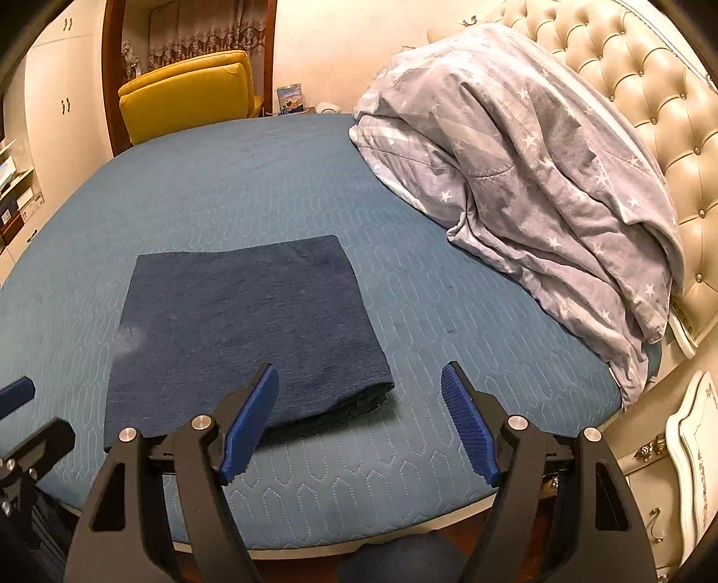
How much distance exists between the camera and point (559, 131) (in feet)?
1.145

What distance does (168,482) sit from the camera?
19.0 cm

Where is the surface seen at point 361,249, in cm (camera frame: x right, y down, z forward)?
(-0.2, -8.2, 47.3)

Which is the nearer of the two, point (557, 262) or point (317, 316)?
point (317, 316)

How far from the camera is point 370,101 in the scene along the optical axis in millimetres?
879

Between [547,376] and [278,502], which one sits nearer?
[278,502]

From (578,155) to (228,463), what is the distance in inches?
24.05

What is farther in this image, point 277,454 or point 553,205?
point 553,205

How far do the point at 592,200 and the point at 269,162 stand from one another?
2.734 feet

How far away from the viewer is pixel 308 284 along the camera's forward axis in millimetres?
370

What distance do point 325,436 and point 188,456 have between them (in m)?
0.227

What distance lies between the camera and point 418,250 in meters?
0.489

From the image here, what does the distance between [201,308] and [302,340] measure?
0.154m

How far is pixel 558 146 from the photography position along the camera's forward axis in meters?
0.363

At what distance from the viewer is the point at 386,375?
0.906 ft

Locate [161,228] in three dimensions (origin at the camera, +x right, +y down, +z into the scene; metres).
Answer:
(-0.440, -0.150, 0.480)

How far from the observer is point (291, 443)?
251 millimetres
